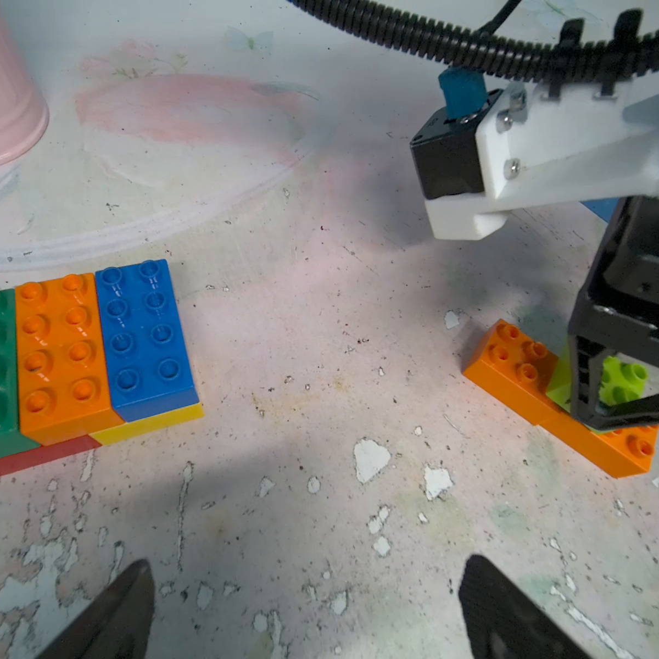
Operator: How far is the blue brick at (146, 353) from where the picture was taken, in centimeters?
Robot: Approximately 15.5 cm.
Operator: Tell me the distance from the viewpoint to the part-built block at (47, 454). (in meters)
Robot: Approximately 0.160 m.
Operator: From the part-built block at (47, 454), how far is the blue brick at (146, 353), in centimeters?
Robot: Approximately 6.1 cm.
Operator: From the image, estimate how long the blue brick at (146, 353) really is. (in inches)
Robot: Approximately 2.6 in.
